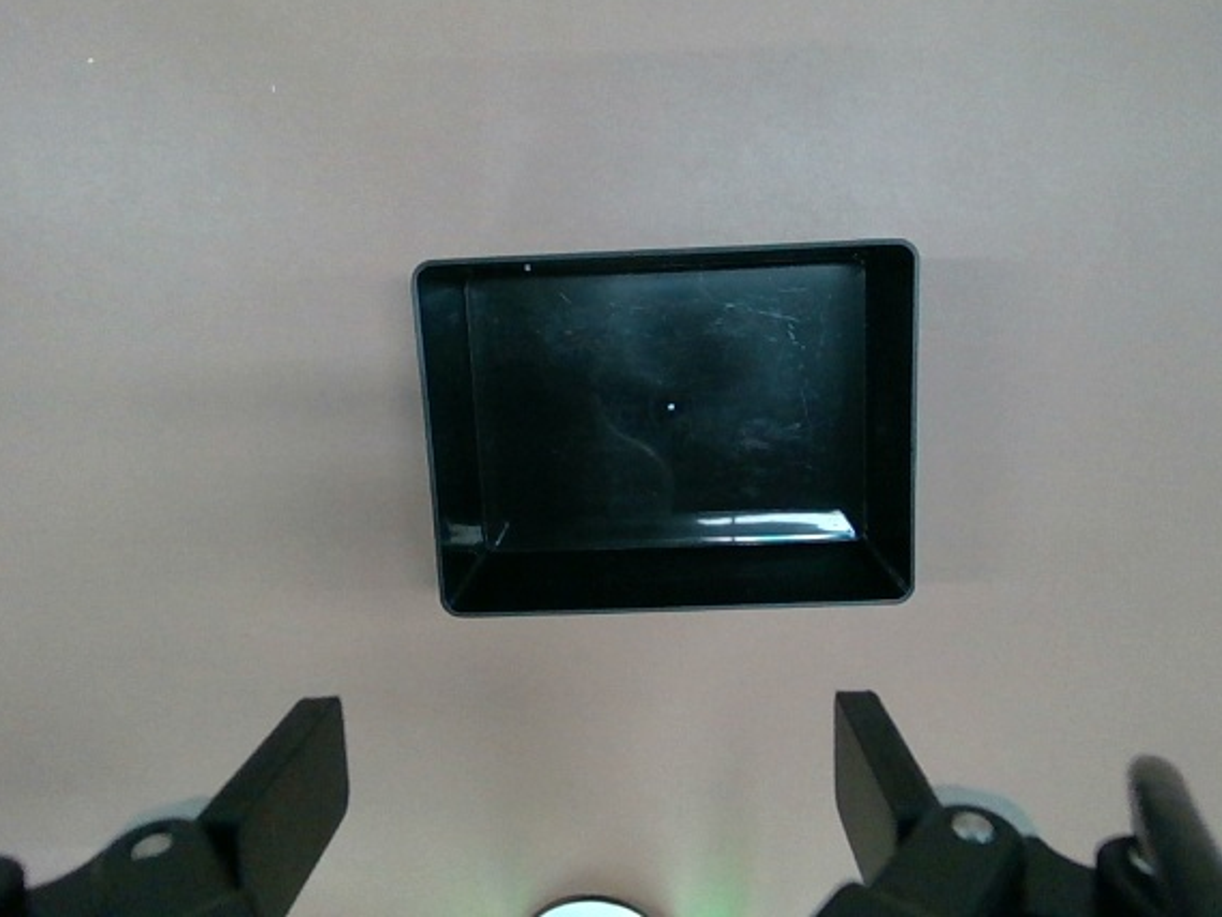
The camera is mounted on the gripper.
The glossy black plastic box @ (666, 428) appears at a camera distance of 63.5 centimeters.
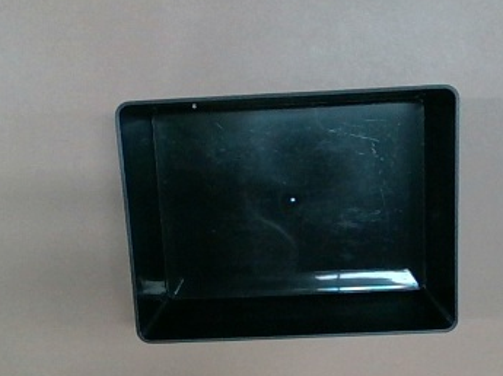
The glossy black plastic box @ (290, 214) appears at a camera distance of 63.5 centimeters.
